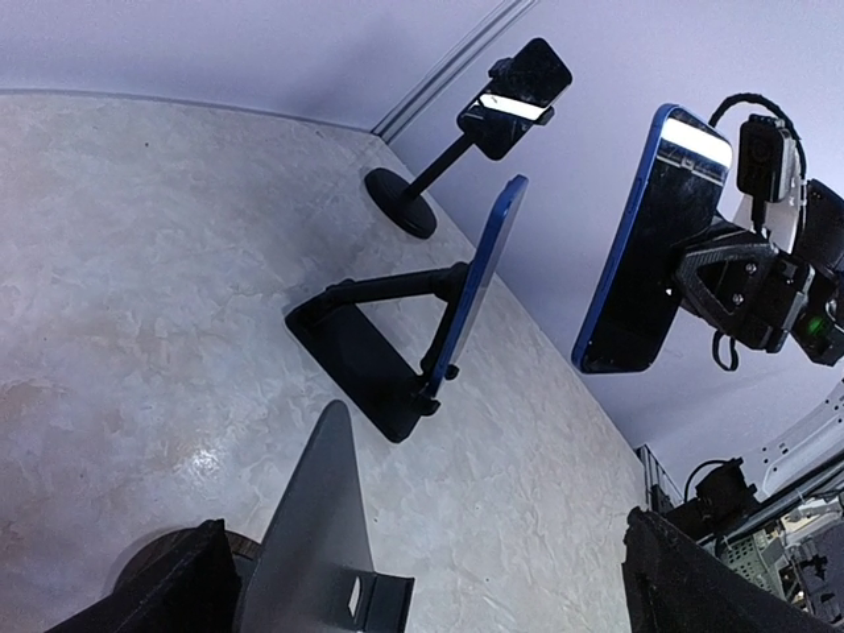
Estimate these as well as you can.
| Image vertical correction to aim the jaws at the phone seen at (687, 158) | up |
| the stand seen at (330, 323) lateral displacement from the fingertips | left: 6.5 centimeters |
| gripper approach offset of the stand seen at (330, 323) | 22.5 centimeters |
| the phone seen at (687, 158) horizontal side vs hand | right |
